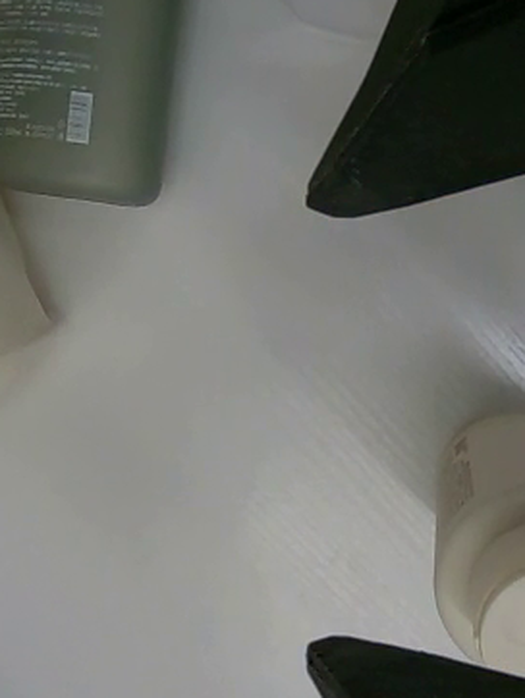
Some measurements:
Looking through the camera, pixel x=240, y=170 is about 35.8 cm away.
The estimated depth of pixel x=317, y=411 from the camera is 36.3 cm.
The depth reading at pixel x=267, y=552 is 37.7 cm.
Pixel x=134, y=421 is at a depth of 38.4 cm.
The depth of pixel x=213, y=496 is 38.0 cm.
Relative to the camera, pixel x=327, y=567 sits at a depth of 37.1 cm.
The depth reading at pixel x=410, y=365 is 35.2 cm.
